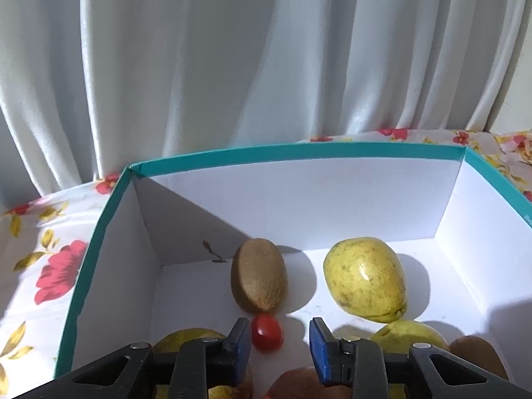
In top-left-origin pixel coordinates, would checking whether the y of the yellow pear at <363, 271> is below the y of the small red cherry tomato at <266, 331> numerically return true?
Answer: yes
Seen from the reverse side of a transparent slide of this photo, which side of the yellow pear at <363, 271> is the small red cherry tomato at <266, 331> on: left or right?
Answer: right
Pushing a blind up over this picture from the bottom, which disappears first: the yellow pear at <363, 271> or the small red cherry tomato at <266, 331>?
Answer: the small red cherry tomato
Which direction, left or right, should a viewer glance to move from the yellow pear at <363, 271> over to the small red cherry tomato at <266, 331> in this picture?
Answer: left
